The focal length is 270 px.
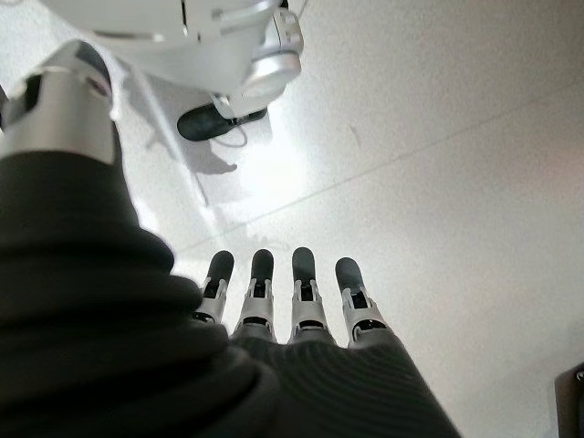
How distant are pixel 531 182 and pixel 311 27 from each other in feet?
1.932

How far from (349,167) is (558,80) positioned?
0.512 m

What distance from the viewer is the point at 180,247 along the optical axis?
54.3 centimetres

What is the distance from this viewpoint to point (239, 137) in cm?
52.6

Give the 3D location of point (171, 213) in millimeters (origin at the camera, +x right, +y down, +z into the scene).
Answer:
(-190, -14, 528)

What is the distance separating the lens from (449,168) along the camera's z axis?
57.4cm

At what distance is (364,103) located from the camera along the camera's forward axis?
537 millimetres

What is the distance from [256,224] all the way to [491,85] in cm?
57.0

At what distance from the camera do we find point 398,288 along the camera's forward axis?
60.8 cm

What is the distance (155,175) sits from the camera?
0.509 meters

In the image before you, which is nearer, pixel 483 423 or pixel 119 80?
pixel 119 80

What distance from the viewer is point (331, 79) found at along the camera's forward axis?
1.718 ft

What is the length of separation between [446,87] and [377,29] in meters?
0.184

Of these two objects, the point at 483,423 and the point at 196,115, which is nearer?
the point at 196,115

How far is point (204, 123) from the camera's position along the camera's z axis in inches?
18.95

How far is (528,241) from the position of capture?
0.615 meters

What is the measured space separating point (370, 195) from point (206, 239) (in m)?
0.356

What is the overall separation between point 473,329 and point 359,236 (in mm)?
374

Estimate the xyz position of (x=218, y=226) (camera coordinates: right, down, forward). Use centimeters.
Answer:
(-10.0, 1.1, 54.3)

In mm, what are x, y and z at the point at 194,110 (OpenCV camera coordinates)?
(-131, -198, 481)
